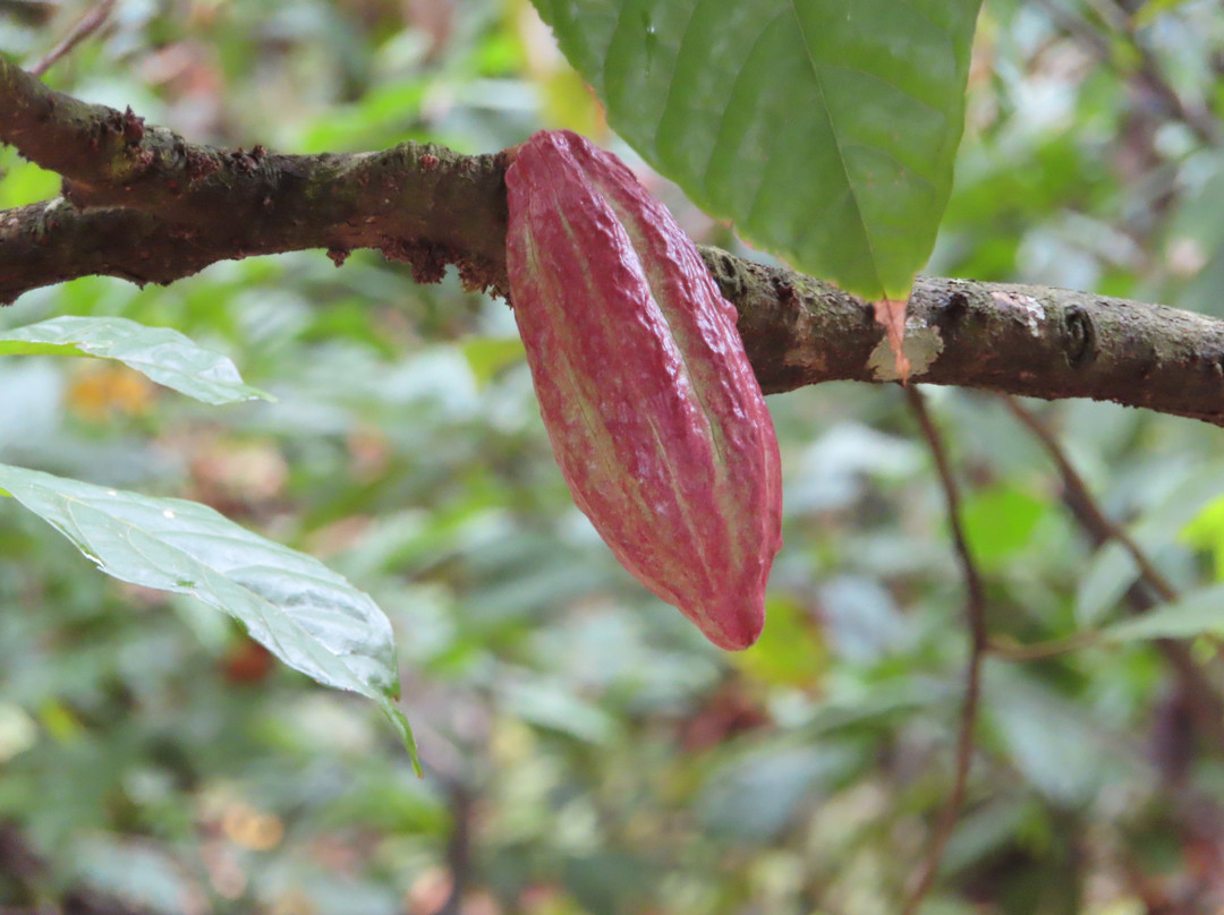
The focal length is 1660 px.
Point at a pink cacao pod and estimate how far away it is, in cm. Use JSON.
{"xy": [645, 384], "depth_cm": 48.8}
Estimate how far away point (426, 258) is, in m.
0.518
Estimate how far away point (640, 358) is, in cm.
48.9
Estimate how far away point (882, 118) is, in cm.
44.6
